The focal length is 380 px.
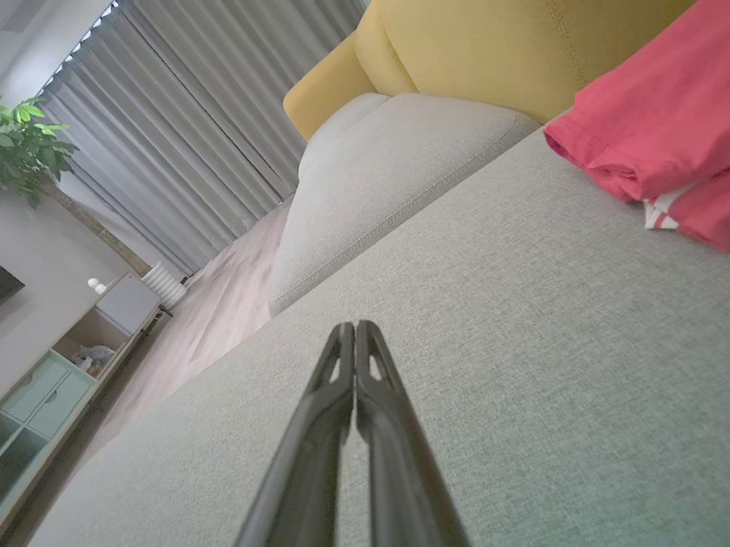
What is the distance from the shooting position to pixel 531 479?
0.147 meters

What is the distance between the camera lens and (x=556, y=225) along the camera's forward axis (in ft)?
0.831

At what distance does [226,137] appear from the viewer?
11.183 feet

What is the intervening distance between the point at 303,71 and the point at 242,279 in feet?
6.402

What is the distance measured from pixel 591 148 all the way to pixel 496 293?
109 mm

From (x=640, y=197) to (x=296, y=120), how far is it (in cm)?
277.6

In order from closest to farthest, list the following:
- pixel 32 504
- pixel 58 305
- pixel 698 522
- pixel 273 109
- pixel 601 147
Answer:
pixel 698 522 < pixel 601 147 < pixel 32 504 < pixel 58 305 < pixel 273 109

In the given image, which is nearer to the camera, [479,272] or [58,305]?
[479,272]

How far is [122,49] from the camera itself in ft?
10.057

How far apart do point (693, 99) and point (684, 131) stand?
24 millimetres

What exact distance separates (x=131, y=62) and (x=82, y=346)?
7.654 feet

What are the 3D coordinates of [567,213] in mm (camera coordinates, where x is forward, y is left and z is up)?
(255, -134, 39)

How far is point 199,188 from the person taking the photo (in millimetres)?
3570

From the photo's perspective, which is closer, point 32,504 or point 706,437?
point 706,437

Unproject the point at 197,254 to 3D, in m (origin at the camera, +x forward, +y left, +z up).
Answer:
(3.832, 1.729, 0.191)

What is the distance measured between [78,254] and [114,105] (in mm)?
1341

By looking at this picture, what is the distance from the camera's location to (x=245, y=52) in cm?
314.9

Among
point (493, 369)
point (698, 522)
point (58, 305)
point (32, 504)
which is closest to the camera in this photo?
point (698, 522)

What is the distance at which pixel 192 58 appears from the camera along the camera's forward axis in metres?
3.136

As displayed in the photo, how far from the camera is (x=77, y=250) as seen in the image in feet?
9.696

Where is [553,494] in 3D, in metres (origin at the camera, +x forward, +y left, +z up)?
(0.139, -0.073, -0.085)

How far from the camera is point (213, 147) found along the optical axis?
135.09 inches

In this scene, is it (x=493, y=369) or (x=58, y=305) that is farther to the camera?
(x=58, y=305)
